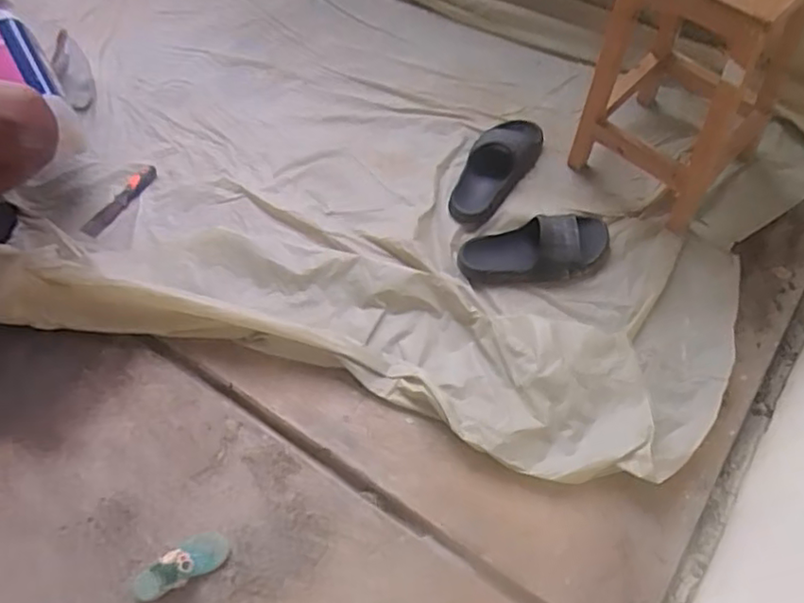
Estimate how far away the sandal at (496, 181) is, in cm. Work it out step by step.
Edge pixels: (535, 123), (454, 220)
True size: about 28.2 cm
Size in pixels = sqrt((535 - 454)^2 + (220 - 123)^2) = 126 px
Focal length: about 630 px
Depth = focal length * true size / size in pixels = 630 * 28.2 / 126 = 141.0 cm
